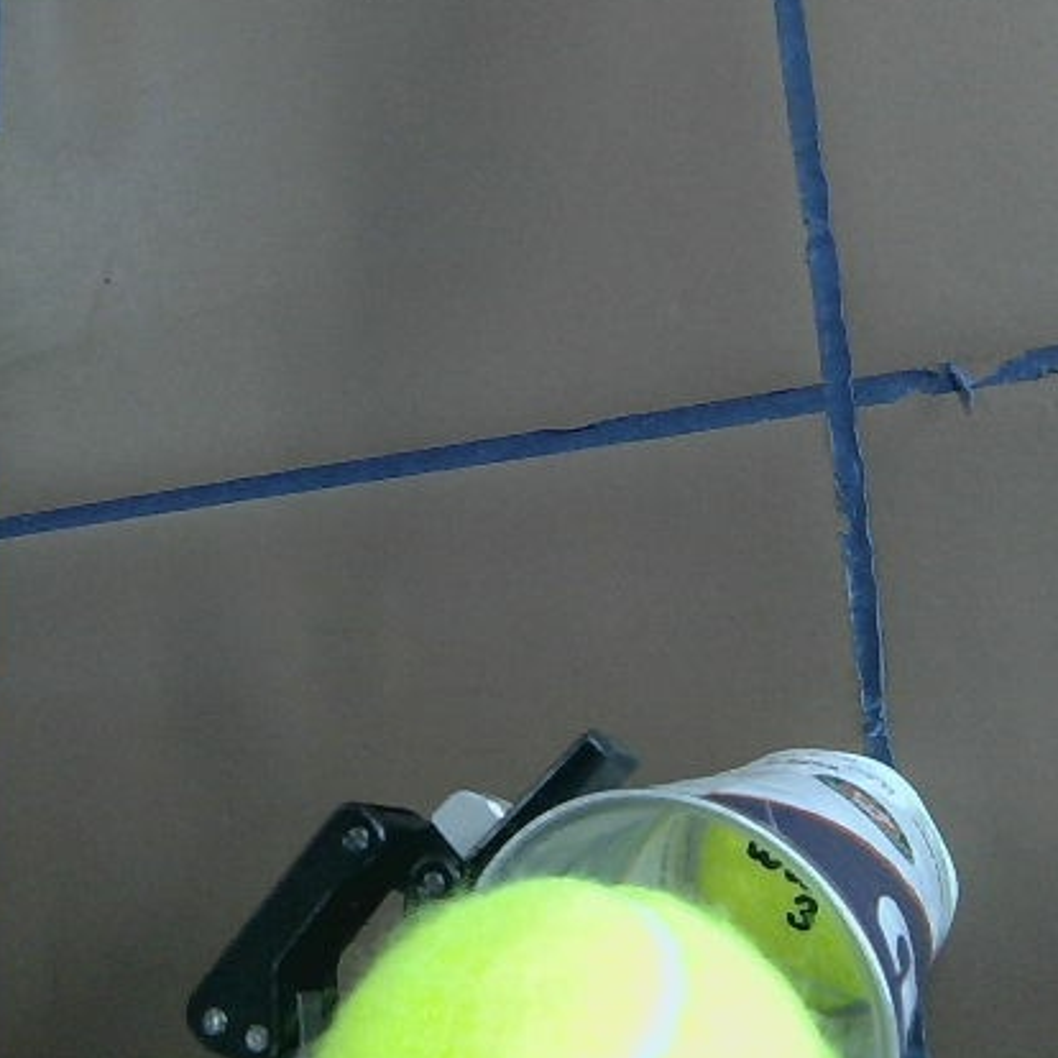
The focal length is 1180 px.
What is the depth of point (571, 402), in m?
0.446
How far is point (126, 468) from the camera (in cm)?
53.6
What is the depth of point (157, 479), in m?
0.527
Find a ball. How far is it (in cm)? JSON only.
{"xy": [563, 1000], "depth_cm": 12.6}
